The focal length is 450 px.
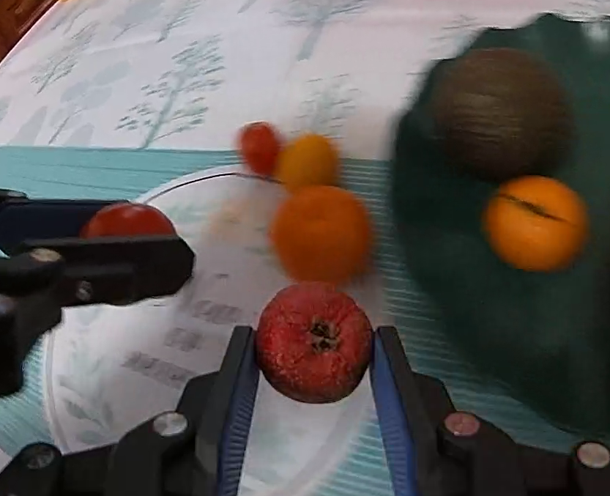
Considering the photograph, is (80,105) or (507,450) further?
(80,105)

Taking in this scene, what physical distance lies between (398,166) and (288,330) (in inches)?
4.70

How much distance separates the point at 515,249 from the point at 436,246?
1.35 inches

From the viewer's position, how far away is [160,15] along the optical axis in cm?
41.4

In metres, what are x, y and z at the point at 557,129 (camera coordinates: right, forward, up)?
(0.108, 0.165, 0.049)

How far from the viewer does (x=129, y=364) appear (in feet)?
0.720

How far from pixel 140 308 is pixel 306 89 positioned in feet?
0.567

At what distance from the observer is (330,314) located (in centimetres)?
11.1

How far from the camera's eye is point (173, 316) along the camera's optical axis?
0.743 feet

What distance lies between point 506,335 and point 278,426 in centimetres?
10.2

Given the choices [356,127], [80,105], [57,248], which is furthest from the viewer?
[80,105]

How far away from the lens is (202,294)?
0.747 ft

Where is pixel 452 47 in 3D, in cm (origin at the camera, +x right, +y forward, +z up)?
(9.8, 26.5, 13.2)

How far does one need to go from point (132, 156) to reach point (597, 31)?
0.325 m

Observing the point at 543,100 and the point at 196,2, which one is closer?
the point at 543,100

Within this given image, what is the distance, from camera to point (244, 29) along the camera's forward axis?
34.4cm

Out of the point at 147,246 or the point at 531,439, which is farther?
the point at 531,439

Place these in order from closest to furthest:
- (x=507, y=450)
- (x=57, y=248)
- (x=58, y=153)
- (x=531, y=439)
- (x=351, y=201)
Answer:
1. (x=507, y=450)
2. (x=57, y=248)
3. (x=531, y=439)
4. (x=351, y=201)
5. (x=58, y=153)

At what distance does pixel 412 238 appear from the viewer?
183mm

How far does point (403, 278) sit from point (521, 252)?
57 millimetres

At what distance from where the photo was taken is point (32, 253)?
0.308ft

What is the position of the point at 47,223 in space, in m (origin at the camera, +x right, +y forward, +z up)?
(-0.087, 0.132, 0.007)

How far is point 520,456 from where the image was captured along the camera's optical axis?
6.8 cm
